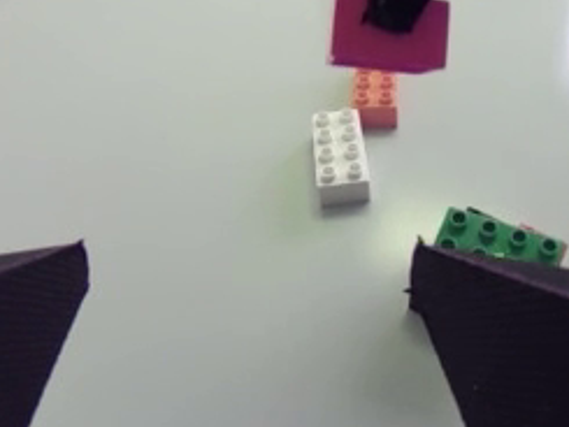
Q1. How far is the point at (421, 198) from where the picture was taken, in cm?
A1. about 31.6 cm

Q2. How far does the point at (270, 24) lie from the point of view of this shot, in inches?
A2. about 17.8 in

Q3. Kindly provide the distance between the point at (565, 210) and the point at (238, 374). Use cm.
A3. about 21.1 cm

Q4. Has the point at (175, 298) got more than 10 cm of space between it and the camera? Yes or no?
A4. yes

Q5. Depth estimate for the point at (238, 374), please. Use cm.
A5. about 26.9 cm

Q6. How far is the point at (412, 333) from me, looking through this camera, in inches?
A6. about 10.5 in

